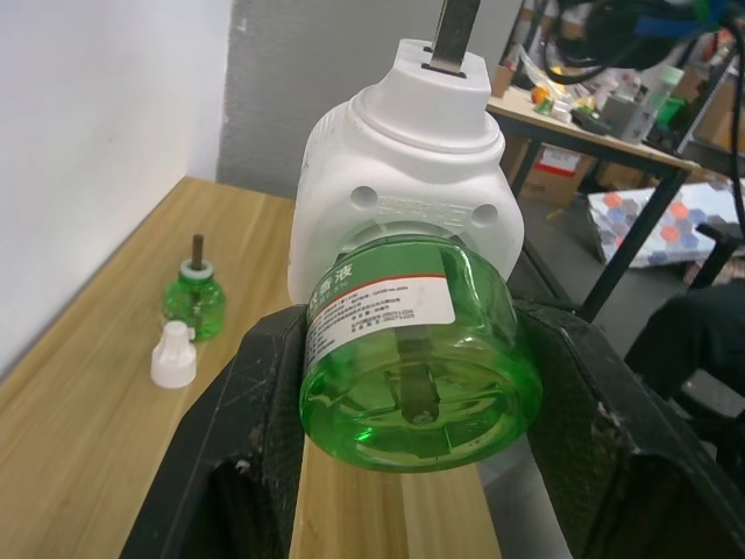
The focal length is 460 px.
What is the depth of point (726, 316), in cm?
88.9
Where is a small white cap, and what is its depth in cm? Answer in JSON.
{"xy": [175, 355], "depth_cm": 27.4}
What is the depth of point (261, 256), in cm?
43.4
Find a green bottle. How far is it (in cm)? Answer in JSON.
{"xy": [454, 396], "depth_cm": 7.4}
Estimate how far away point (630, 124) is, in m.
1.148
